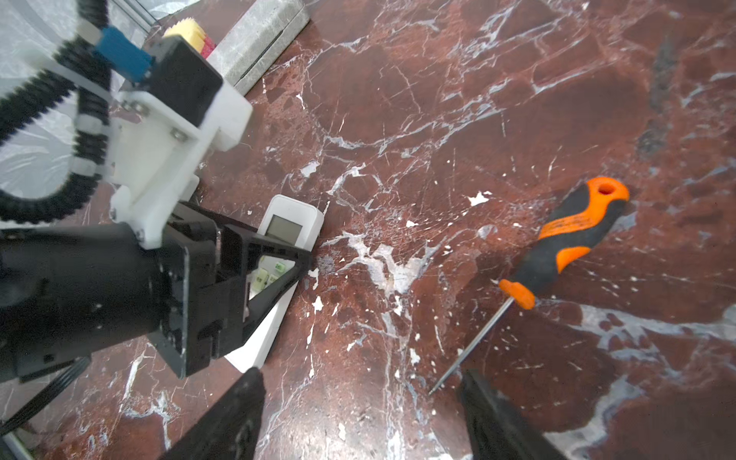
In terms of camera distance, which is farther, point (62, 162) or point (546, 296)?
point (62, 162)

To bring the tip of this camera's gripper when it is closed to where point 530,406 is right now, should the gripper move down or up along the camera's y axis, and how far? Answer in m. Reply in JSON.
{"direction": "down", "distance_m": 0.038}

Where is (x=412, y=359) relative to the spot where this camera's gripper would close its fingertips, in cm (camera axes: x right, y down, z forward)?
(3.7, 2.8, 7.5)

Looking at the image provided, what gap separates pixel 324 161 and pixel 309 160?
0.02 meters

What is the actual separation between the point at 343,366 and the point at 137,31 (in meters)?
0.86

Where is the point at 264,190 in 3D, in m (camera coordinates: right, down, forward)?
(-0.099, -0.041, 0.274)

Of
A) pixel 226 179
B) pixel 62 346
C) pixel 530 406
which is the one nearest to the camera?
pixel 62 346

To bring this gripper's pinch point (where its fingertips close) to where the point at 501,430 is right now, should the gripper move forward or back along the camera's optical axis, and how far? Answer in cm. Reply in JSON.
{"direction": "back", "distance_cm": 2.8}

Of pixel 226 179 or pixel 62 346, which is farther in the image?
pixel 226 179

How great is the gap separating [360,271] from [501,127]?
14.8cm

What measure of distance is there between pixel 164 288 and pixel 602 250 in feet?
0.78

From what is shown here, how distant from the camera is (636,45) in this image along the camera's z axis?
0.18 m

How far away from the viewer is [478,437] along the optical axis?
81mm

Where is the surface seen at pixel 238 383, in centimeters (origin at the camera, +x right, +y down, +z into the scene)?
(-3.9, 4.6, 8.3)

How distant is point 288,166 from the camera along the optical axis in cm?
27.2

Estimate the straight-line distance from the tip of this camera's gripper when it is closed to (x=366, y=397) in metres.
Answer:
0.10

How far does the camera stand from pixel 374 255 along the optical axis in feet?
0.67

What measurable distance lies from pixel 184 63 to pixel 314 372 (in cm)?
19.1

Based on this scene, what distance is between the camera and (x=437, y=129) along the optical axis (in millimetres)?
215

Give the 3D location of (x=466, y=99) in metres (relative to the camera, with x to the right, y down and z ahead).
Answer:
(0.089, -0.102, 0.213)

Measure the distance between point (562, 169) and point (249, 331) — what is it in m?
0.22

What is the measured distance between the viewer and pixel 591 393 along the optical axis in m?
0.13

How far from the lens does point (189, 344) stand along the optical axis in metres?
0.12

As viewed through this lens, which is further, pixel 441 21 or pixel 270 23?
pixel 270 23

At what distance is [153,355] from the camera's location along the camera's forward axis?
264 millimetres

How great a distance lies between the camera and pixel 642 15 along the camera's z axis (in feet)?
0.59

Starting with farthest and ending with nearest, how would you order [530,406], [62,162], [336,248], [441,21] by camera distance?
1. [62,162]
2. [441,21]
3. [336,248]
4. [530,406]
